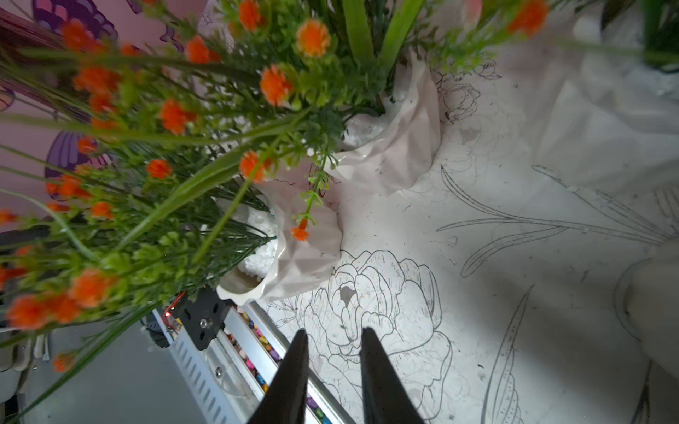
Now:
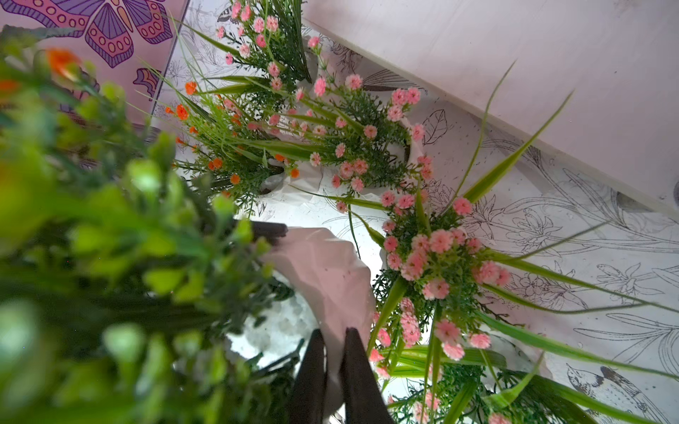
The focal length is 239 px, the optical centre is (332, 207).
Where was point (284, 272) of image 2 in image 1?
moved
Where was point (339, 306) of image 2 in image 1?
moved
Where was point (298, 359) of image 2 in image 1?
moved
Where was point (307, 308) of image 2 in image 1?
moved
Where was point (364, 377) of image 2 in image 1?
on the gripper
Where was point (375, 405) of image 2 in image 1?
on the gripper
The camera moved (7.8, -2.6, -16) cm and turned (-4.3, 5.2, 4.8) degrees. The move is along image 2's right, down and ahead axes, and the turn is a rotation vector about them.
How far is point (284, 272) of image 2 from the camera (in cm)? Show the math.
Match in image 1: it moved, so can't triangulate
Estimated depth ≈ 9.1 cm
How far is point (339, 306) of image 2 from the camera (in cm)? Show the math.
Match in image 1: it moved, so can't triangulate
Estimated depth ≈ 9.6 cm
